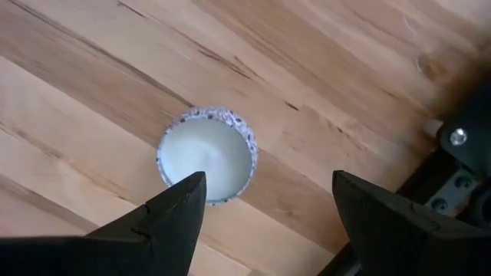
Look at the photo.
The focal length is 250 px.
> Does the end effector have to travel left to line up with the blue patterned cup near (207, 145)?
yes
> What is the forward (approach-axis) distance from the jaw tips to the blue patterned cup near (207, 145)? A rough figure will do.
Close to 0.04 m.
